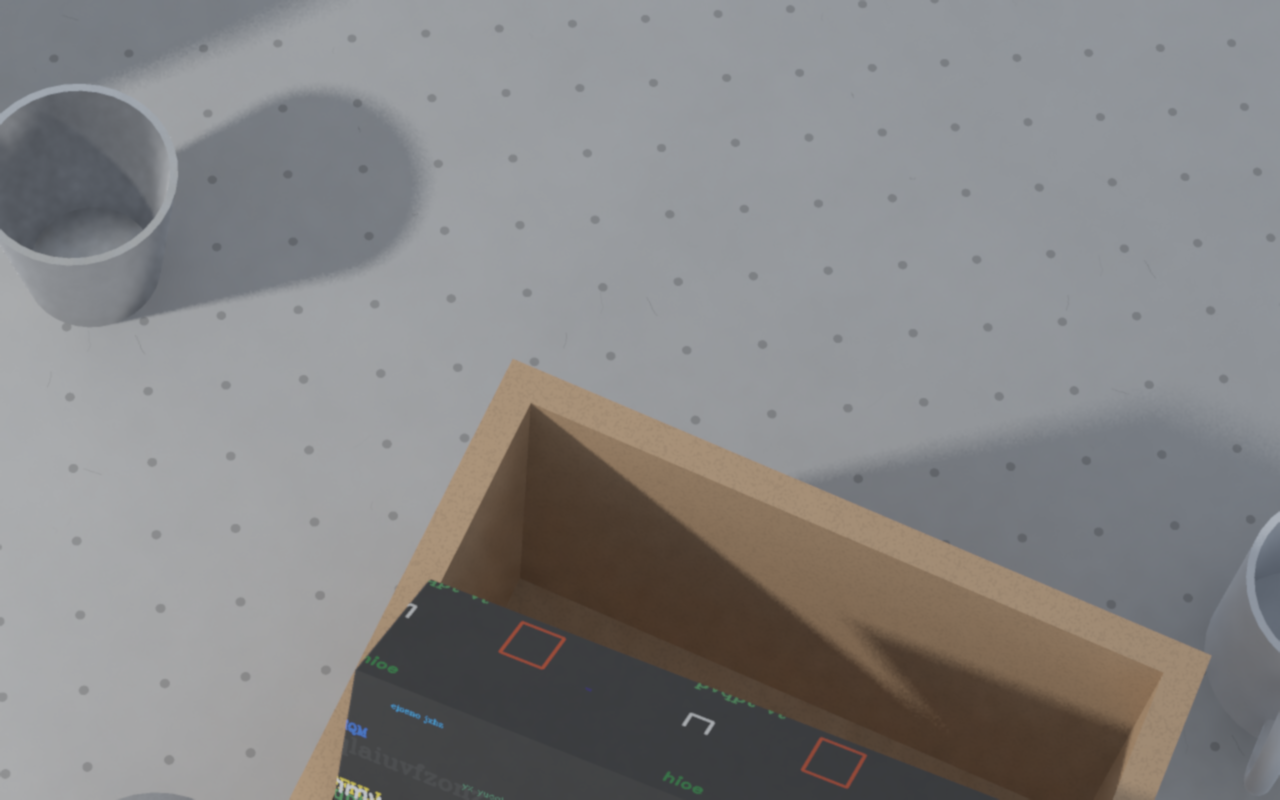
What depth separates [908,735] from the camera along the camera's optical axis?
4.414 feet

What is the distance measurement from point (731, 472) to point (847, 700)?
0.160 metres

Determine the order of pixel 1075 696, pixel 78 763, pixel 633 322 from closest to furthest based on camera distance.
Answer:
pixel 1075 696, pixel 78 763, pixel 633 322

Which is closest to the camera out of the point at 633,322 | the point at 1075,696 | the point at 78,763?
the point at 1075,696

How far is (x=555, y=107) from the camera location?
1465 mm

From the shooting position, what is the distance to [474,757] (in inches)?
44.14

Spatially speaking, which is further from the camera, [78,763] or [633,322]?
[633,322]

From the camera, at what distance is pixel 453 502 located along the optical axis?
1206 mm

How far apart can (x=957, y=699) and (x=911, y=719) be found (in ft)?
0.133

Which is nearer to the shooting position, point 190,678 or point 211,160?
point 190,678

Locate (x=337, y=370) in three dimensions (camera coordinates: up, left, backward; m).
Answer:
(0.012, 0.120, -1.411)

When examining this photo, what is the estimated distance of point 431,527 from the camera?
1202mm

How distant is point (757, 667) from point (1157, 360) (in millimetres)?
218

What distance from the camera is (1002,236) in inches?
57.13

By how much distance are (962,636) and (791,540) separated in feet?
0.229

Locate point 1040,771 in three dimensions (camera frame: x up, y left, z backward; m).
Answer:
(-0.138, -0.149, -1.320)

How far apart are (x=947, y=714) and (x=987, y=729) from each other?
16 millimetres

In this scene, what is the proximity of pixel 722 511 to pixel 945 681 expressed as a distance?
114 mm

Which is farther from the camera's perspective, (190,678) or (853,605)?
(190,678)

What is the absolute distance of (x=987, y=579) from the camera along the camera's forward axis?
120.5 centimetres

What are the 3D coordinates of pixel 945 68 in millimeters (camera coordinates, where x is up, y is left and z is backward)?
(139, -128, -1482)

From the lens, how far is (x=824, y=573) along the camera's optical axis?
1244 millimetres

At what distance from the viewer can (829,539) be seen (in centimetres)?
121.6
